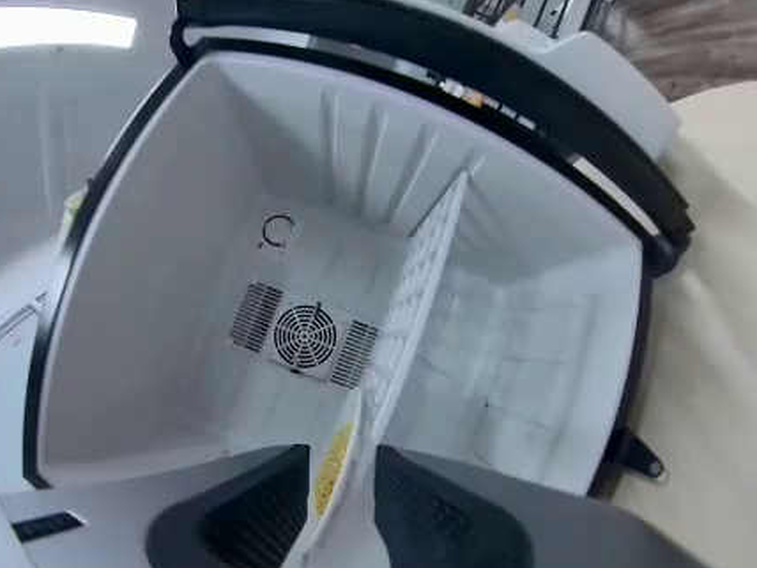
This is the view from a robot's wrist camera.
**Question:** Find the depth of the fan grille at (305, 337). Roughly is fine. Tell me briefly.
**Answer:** The fan grille at (305, 337) lies at roughly 14in from the camera.

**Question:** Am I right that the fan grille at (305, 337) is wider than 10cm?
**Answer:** No

